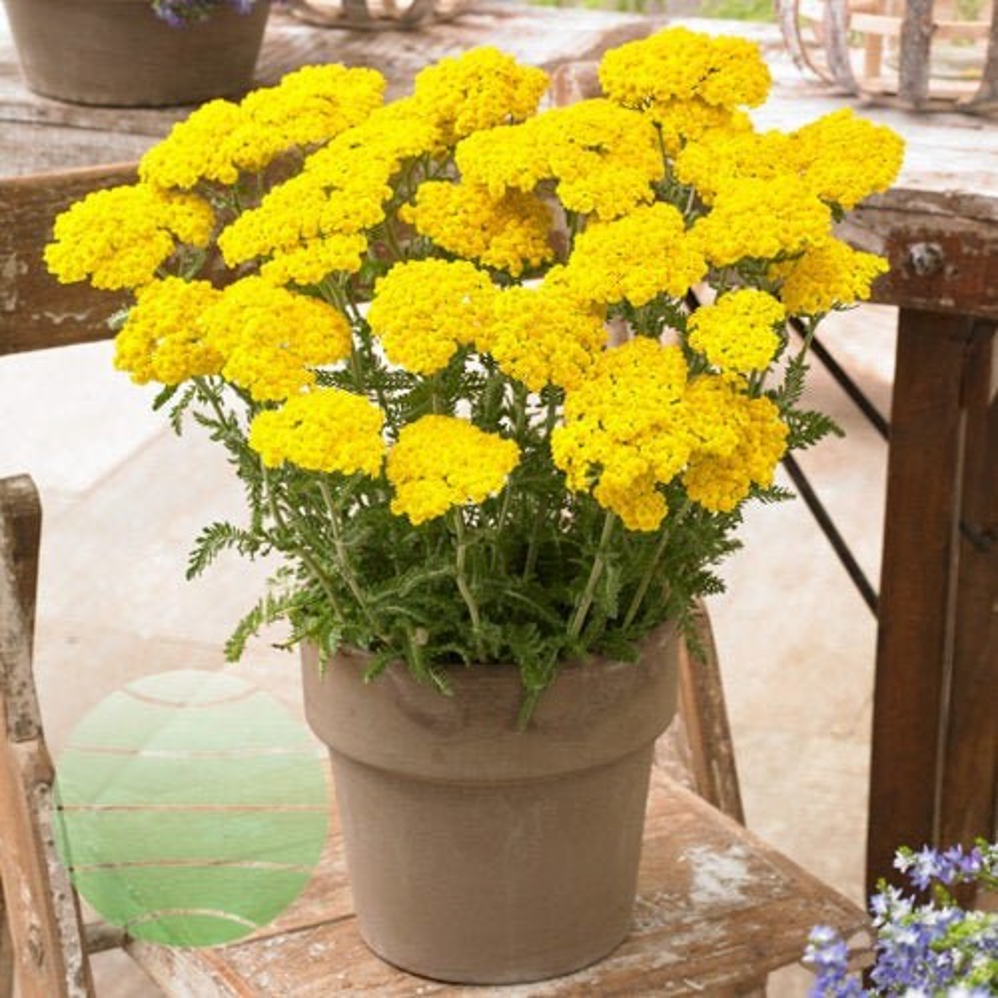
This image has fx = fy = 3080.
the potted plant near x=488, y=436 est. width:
45 centimetres
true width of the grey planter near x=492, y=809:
16 centimetres
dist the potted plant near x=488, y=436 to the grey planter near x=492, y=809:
23 centimetres
